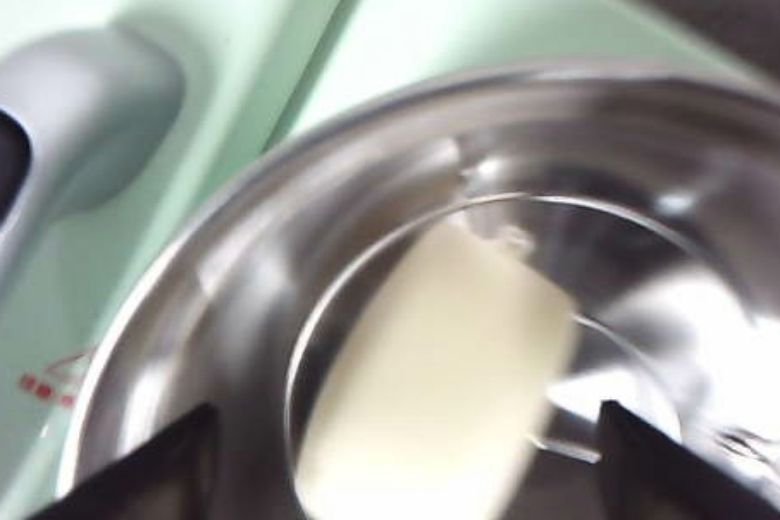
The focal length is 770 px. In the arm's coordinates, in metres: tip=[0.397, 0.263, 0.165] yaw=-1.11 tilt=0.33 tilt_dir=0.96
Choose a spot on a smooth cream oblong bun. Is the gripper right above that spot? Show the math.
Smooth cream oblong bun: at (436, 402)
Going straight down, the gripper lands at: (419, 414)
Error right in the image ≈ 0.002 m
Error up in the image ≈ 0.002 m
Image right, in the arm's axes = (cos(yaw), sin(yaw)) = (cos(-1.11), sin(-1.11)) = (0.445, -0.896)
Image up, in the arm's axes = (-sin(yaw), cos(yaw)) = (0.896, 0.445)
Move = error right · image right + error up · image up = 0.002 · (0.445, -0.896) + 0.002 · (0.896, 0.445) = (0.003, -0.001) m
Target = tip + move = (0.397, 0.263) + (0.003, -0.001) = (0.400, 0.262) m
Distance to move = √(0.003² + (-0.001)²) = 0.003 m
Lined up (within 0.02 m)? 0.003 < 0.02, so yes
